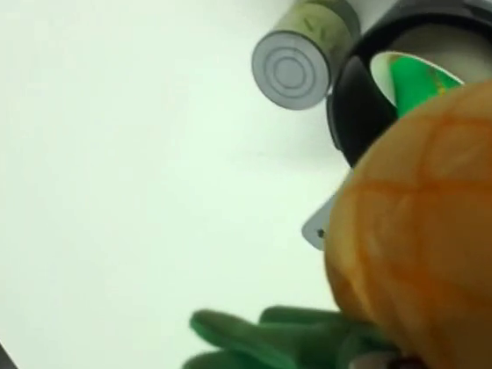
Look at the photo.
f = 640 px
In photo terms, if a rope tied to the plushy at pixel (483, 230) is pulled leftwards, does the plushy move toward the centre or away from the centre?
toward the centre

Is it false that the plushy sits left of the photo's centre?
yes

